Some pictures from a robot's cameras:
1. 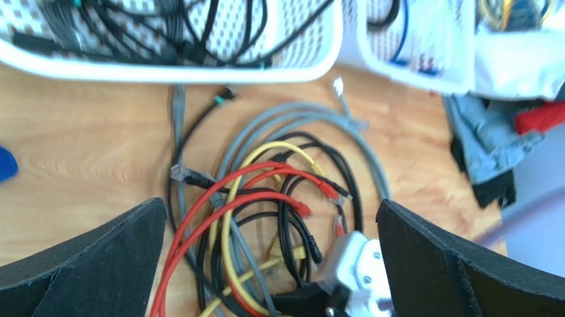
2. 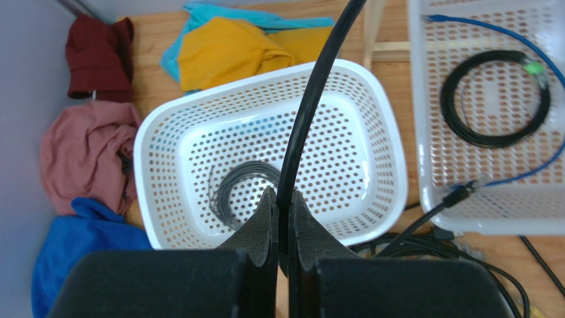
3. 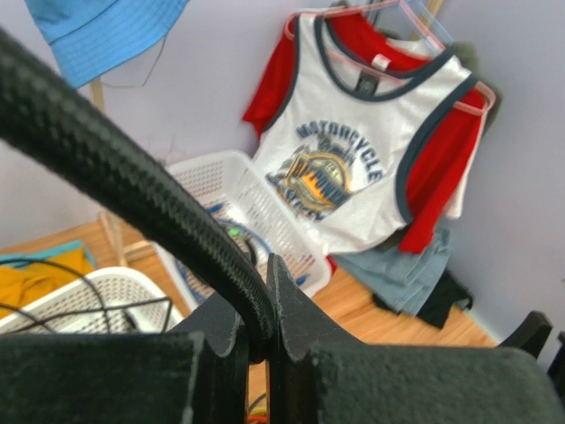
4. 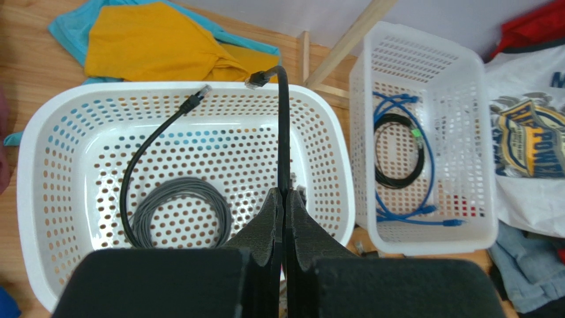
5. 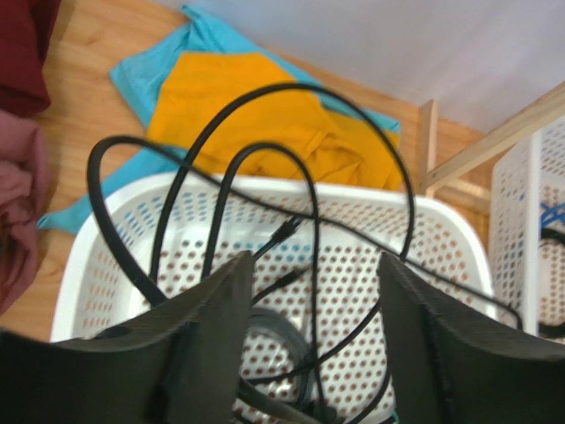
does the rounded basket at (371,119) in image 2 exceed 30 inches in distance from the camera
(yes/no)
No

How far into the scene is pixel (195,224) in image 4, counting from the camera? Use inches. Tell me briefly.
Pixel (195,224) in image 4 sits 15.1 inches from the camera.

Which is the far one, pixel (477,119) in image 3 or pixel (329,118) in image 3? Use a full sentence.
Between pixel (477,119) in image 3 and pixel (329,118) in image 3, the more distant from the lens is pixel (329,118) in image 3.

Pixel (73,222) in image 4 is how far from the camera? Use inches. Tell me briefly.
Pixel (73,222) in image 4 is at a depth of 12.6 inches.

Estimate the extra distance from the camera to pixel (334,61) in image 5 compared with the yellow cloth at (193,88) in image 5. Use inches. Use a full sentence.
Pixel (334,61) in image 5 is farther from the camera than the yellow cloth at (193,88) in image 5 by 4.0 inches.

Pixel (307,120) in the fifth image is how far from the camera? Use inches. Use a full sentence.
Measured from the camera, pixel (307,120) in the fifth image is 15.4 inches away.

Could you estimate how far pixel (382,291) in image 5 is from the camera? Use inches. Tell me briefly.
The scene depth at pixel (382,291) in image 5 is 5.5 inches.

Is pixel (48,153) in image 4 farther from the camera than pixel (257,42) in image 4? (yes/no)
No

